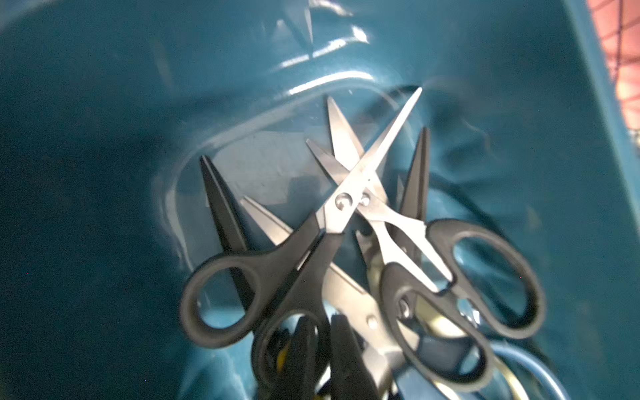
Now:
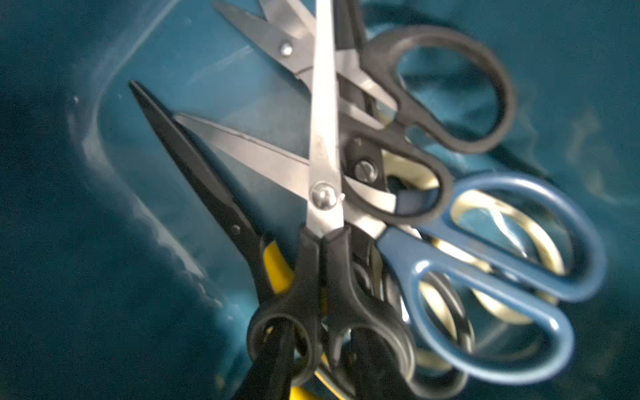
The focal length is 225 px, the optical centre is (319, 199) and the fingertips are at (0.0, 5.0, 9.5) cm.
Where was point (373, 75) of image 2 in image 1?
[437, 248]
